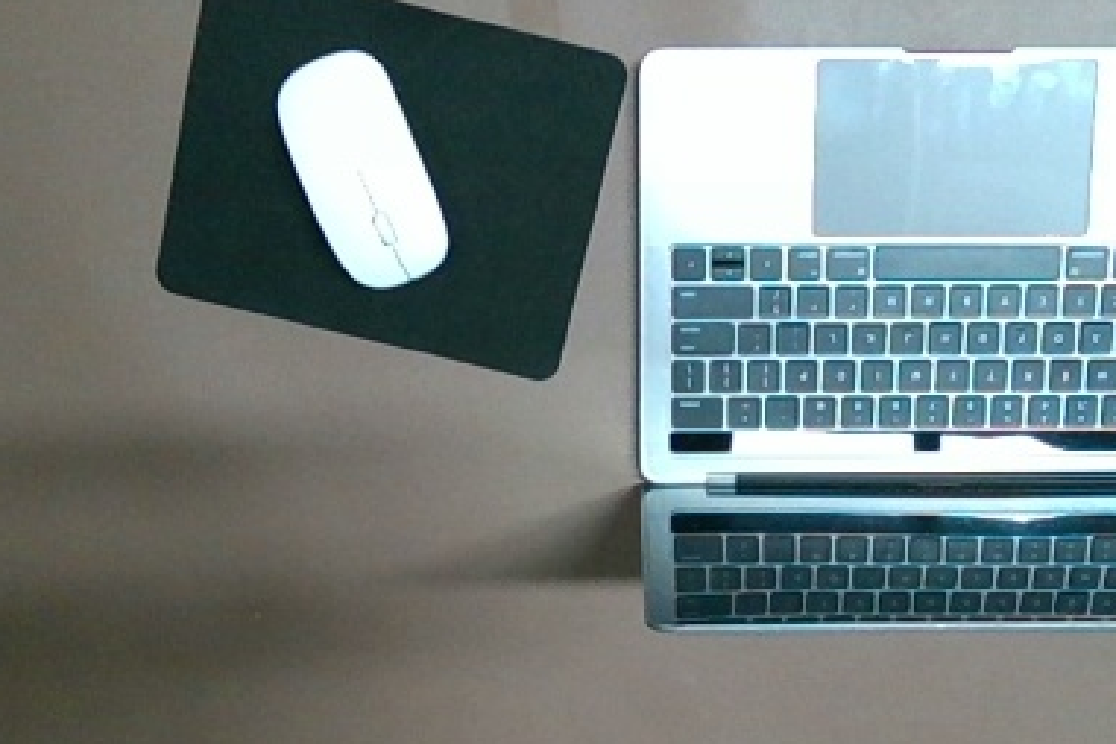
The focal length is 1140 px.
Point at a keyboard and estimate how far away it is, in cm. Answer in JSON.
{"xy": [897, 338], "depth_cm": 55.9}
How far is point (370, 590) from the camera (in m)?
0.594
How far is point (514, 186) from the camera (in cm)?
55.4
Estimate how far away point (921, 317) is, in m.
0.558
